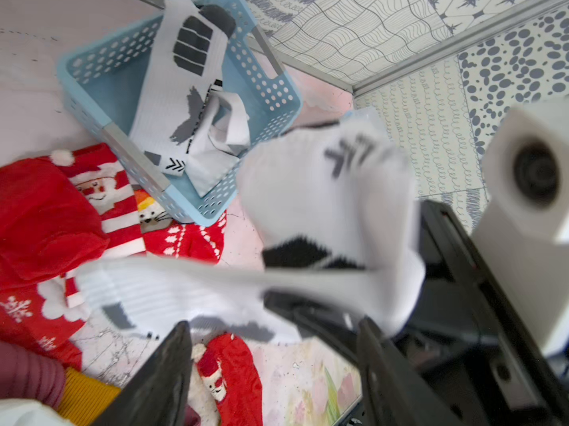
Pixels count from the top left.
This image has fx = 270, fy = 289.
How far from the camera would you say the blue basket @ (100, 73) is, in centimeters?
31.7

How far up or down in the gripper frame must the TCP shift to be aligned with the red snowflake sock @ (228, 373), in centimeters?
down: 30.5

Horizontal alignment with the red snowflake sock @ (228, 373) requires moving which way, left or right?
left

So is the blue basket @ (100, 73) left of the fingers, or right of them?
left

